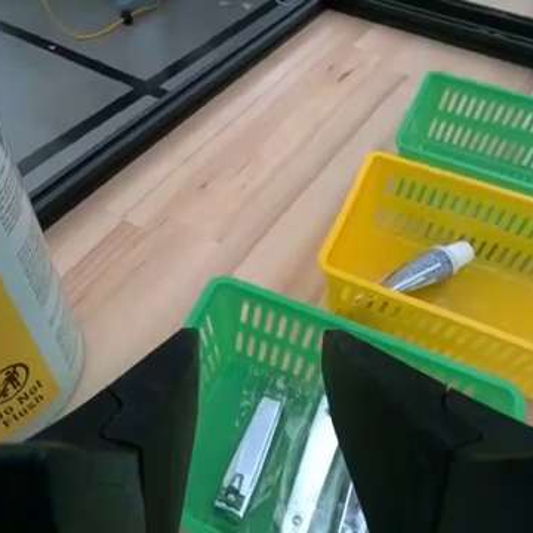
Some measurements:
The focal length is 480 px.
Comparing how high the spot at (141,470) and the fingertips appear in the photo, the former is lower.
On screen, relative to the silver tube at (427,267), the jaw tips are lower.
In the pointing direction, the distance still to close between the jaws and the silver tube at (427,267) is 180 millimetres.
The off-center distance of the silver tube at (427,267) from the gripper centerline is 116 millimetres right.
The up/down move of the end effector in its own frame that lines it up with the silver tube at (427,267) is 43 millimetres down.
